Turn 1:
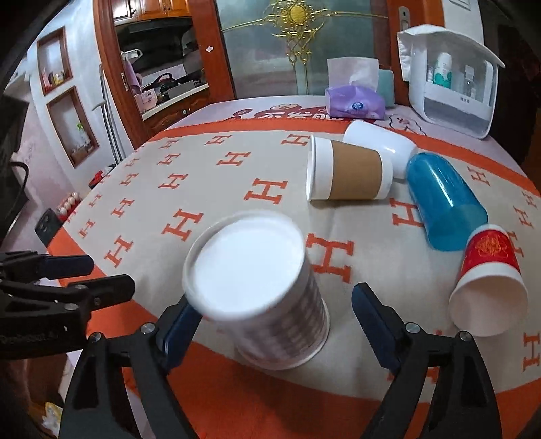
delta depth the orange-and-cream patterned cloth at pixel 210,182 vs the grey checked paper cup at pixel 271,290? 20.0 cm.
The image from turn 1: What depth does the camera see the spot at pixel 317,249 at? 18.4 cm.
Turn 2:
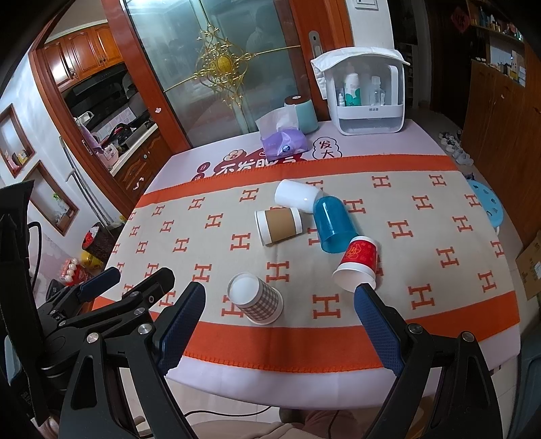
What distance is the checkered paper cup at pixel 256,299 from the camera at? 29.1 cm.
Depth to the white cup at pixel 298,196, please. 45.4 cm.
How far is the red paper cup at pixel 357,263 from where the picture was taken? 30.8 cm.
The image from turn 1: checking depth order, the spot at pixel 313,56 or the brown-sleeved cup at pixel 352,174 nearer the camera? The brown-sleeved cup at pixel 352,174.
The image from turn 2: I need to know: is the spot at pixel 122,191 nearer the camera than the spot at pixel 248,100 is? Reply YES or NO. NO.
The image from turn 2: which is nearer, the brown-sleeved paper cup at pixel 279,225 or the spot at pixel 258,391 The spot at pixel 258,391.
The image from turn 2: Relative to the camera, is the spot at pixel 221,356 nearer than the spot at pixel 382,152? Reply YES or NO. YES.
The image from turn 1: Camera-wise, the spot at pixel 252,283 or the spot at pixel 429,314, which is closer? The spot at pixel 252,283.
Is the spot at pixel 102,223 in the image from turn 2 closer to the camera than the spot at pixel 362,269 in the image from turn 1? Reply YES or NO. NO.
